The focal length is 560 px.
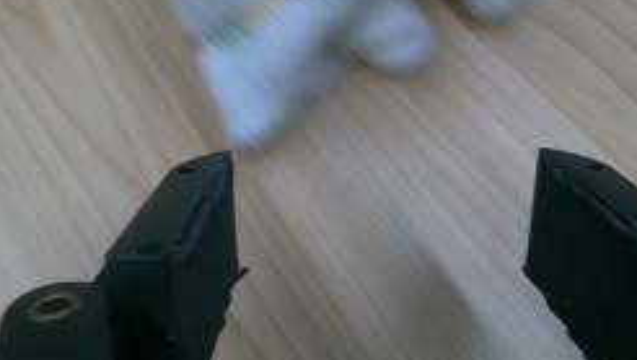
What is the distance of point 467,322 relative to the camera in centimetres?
12.0

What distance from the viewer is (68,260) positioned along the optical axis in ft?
0.39

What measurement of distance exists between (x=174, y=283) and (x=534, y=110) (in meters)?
0.11

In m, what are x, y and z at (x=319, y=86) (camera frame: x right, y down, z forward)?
(0.000, -0.023, 0.136)

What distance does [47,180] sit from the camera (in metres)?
0.12

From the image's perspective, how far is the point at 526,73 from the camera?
0.475 ft

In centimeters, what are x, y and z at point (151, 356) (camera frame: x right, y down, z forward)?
(-2.0, 2.1, 6.9)

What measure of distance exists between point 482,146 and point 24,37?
11.5 cm

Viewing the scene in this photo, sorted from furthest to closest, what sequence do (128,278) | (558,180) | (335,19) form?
1. (335,19)
2. (558,180)
3. (128,278)

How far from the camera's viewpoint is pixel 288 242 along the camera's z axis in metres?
0.12

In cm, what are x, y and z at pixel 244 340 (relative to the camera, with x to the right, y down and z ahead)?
(-1.5, 3.2, 11.5)

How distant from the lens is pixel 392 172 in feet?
0.43

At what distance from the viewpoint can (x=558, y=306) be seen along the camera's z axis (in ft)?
0.29

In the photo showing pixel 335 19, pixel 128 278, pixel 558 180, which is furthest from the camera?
pixel 335 19

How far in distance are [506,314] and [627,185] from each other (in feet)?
0.16

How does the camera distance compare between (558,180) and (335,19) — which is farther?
(335,19)

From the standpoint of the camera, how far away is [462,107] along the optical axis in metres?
0.14

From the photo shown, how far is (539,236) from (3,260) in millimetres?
104

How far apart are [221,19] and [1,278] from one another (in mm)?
70

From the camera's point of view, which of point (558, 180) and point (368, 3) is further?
point (368, 3)

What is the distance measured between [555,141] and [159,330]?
10.9 centimetres

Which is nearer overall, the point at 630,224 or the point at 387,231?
the point at 630,224

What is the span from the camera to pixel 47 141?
127 millimetres
